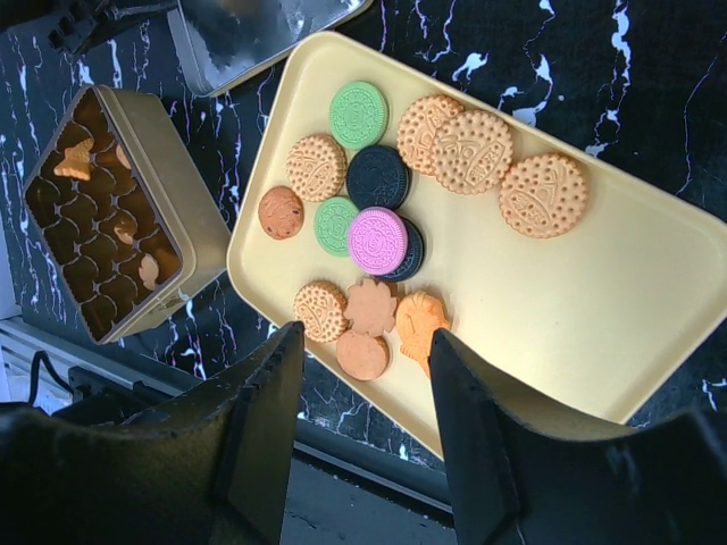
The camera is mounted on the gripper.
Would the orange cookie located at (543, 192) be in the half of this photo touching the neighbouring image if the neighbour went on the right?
yes
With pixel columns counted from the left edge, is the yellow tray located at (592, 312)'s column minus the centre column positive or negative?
positive
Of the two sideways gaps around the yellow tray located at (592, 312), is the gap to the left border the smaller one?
no
